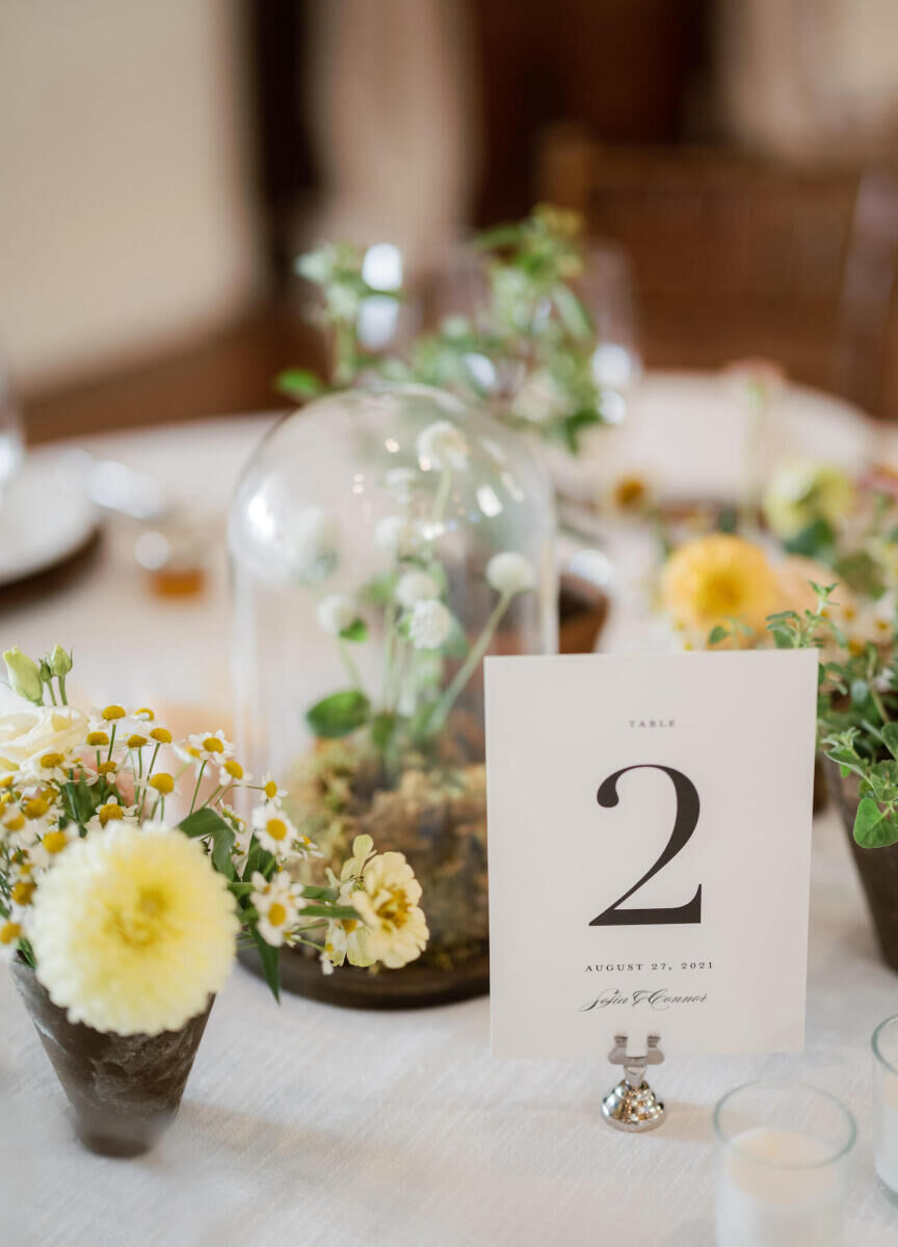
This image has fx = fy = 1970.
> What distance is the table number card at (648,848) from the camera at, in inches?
approx. 30.3 inches
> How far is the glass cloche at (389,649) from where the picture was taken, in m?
approx. 0.947 metres
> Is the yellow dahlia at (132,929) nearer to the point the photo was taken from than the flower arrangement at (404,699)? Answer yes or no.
yes
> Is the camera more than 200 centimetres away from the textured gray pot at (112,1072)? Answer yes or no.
no
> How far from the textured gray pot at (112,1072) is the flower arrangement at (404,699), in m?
approx. 0.283 metres
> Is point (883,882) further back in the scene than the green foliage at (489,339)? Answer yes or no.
no
